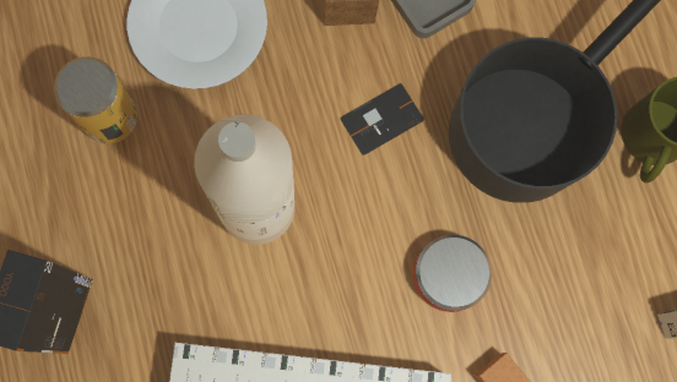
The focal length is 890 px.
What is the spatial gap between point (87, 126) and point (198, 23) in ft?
0.647

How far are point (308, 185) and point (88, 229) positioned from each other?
25.8 centimetres

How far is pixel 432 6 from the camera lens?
3.534 feet

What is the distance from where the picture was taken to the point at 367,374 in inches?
36.93

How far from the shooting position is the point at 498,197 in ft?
3.378

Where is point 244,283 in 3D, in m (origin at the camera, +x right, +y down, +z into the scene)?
(-0.107, 0.105, 1.007)

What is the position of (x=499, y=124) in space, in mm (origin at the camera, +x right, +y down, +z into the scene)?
(190, -79, 1051)

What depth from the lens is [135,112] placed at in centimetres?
102.4

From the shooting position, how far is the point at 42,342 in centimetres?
87.5

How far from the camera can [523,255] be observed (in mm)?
1025

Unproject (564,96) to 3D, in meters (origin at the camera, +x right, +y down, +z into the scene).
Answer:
(0.269, -0.113, 1.060)

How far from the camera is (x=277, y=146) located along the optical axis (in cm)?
77.9

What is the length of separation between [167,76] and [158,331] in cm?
29.6

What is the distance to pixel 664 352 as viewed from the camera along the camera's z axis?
1010 mm

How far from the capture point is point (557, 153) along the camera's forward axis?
3.432ft
